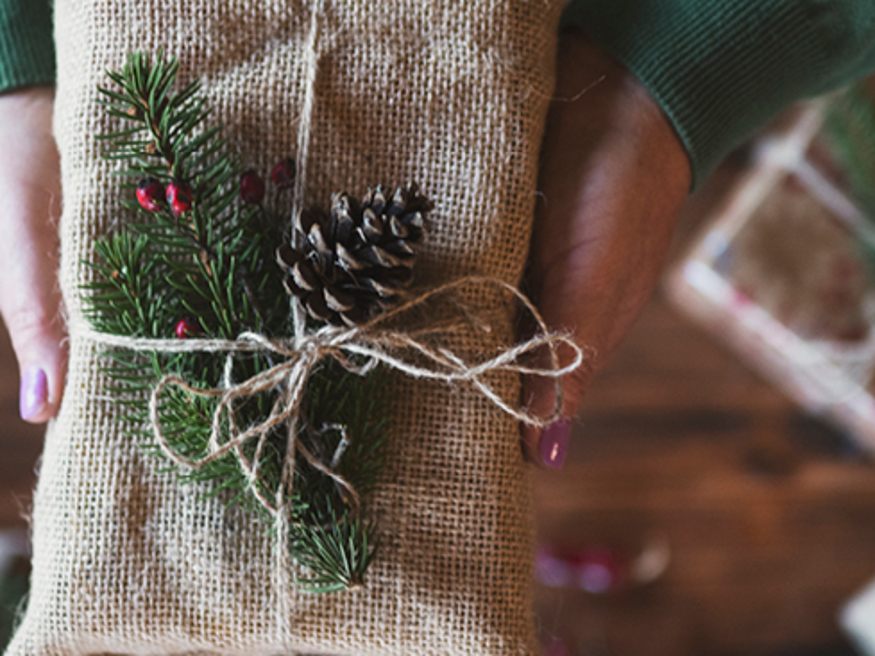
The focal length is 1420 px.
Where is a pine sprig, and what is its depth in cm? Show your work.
Pixel: (219, 299)
Edges: (108, 75), (340, 587)
Size in pixels = √((340 - 108)² + (587 - 75)²) = 562 px
Actual size ≈ 16.6 cm
Depth = focal length × actual size / size in pixels = 1420 × 16.6 / 562 = 41.9 cm
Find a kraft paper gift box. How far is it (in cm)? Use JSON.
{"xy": [829, 295], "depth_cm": 66.6}
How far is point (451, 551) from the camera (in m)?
0.438
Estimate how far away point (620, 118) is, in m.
0.482
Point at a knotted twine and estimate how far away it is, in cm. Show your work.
Pixel: (342, 351)
Edges: (181, 467), (496, 279)
Size in pixels = √((496 - 181)² + (467 - 279)²) = 367 px
Actual size ≈ 10.6 cm
Depth = focal length × actual size / size in pixels = 1420 × 10.6 / 367 = 41.0 cm
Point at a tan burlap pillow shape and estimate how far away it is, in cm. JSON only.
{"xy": [346, 129], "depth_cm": 43.6}
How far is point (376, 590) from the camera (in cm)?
43.3
